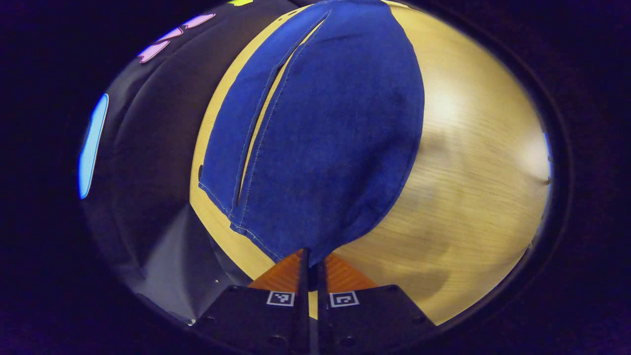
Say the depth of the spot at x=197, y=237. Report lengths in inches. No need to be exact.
19 inches

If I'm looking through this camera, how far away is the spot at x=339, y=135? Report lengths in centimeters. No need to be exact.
14 centimeters

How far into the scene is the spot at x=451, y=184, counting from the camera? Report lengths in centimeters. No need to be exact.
9 centimeters

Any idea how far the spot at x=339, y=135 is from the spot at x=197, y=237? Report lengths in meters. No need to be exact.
0.70 meters

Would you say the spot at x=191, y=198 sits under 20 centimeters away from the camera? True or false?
false

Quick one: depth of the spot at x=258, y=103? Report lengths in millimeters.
214 millimeters

